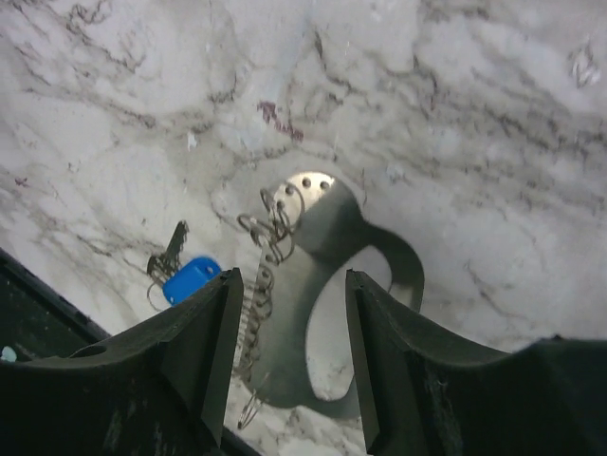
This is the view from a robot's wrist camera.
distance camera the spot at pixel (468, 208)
146 millimetres
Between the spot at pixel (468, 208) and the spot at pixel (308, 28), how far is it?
95 millimetres
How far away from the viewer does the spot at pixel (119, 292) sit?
253 millimetres
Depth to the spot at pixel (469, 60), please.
129 millimetres
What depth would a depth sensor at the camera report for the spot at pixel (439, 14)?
127 millimetres
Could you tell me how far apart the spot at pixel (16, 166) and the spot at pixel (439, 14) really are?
272 millimetres
